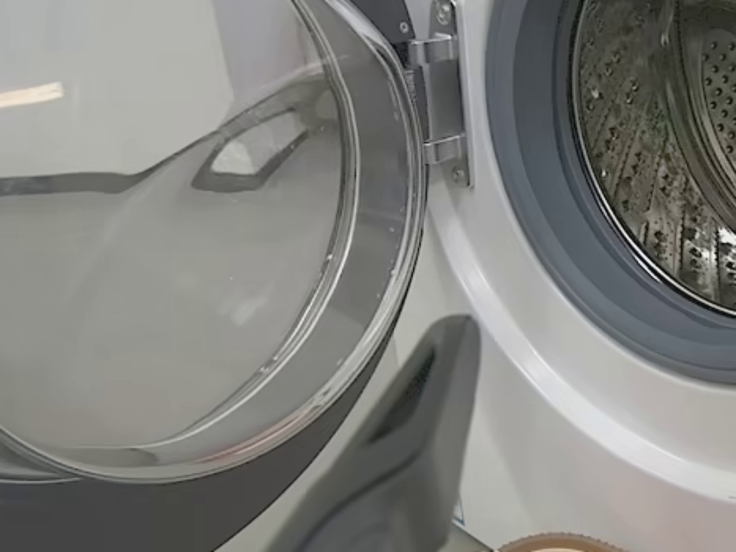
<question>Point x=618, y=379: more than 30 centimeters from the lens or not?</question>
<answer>yes</answer>
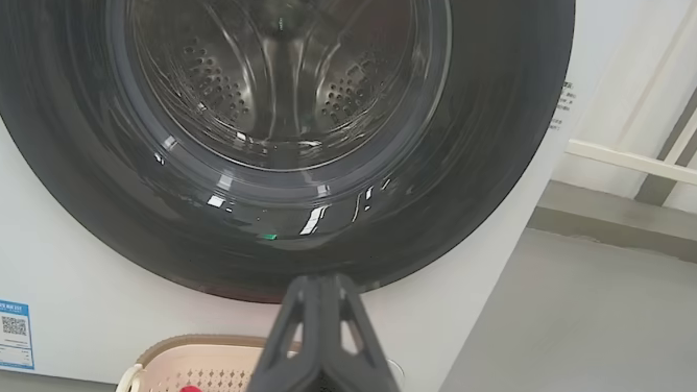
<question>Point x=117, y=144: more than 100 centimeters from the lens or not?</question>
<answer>no</answer>
